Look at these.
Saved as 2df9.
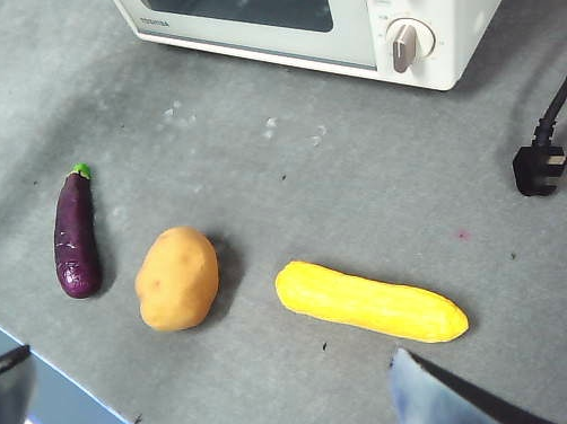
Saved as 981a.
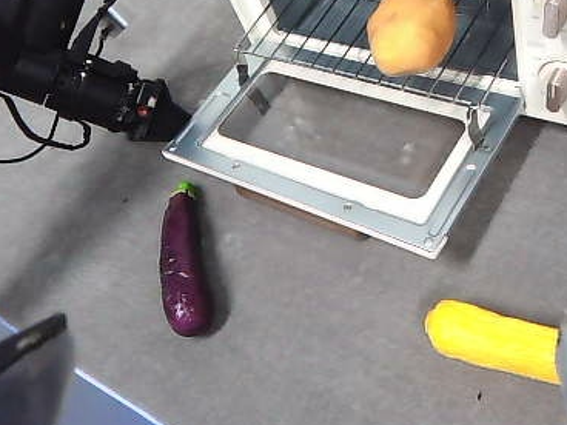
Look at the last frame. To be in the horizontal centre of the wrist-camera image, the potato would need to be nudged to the left.
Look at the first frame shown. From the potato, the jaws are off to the right as seen in the photo.
